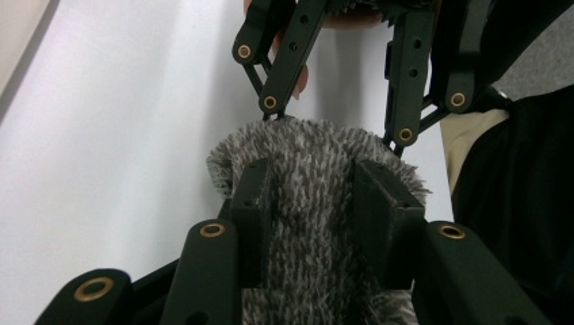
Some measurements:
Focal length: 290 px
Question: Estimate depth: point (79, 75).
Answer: 7.7 inches

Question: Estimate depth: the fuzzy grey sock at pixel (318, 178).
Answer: 3.9 inches

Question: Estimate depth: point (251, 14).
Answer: 4.5 inches

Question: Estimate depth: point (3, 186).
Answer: 6.7 inches

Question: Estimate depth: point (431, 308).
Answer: 2.5 inches

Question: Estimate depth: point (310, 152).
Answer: 4.1 inches

